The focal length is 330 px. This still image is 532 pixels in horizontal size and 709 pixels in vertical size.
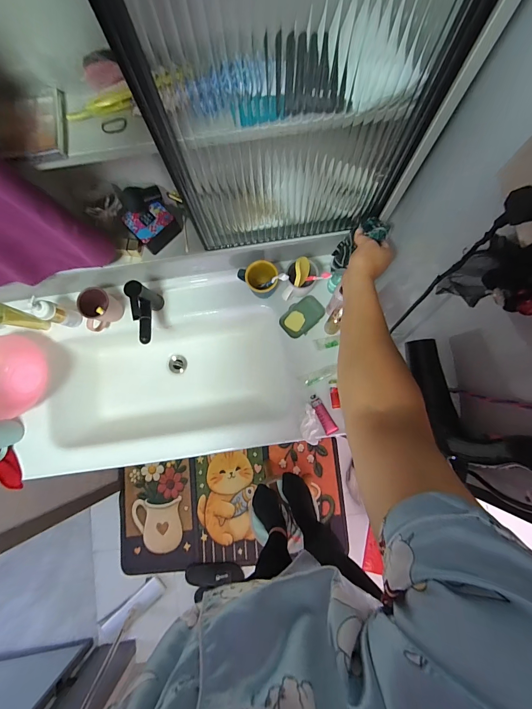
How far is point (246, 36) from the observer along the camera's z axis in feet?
1.363

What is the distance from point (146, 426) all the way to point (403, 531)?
34.77 inches

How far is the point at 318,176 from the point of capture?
20.75 inches

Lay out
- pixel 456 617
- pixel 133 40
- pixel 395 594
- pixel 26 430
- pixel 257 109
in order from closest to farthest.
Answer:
pixel 456 617 < pixel 395 594 < pixel 133 40 < pixel 257 109 < pixel 26 430

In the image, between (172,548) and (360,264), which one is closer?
(360,264)

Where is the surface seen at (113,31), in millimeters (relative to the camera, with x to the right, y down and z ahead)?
(-112, -237, 240)

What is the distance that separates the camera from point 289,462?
1.771 m

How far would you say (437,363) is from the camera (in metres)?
0.497

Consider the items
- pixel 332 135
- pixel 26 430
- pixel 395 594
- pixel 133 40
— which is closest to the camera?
pixel 395 594

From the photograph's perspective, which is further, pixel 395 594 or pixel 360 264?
pixel 360 264

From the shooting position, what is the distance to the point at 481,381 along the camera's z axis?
493 mm

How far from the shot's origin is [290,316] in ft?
3.043

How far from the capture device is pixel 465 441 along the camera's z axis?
1.427ft

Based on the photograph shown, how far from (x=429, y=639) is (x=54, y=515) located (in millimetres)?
1380

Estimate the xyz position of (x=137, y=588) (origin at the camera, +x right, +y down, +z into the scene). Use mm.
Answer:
(-668, 1223, 1707)

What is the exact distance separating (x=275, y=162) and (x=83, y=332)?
781mm

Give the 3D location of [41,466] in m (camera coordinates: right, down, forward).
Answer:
(-0.631, 0.314, 0.920)

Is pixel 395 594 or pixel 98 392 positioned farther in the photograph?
pixel 98 392

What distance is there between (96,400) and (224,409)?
0.395 m

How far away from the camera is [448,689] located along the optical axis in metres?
0.142

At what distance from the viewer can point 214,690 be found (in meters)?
0.217

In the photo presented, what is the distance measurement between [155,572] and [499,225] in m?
2.062

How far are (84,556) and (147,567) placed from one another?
350mm
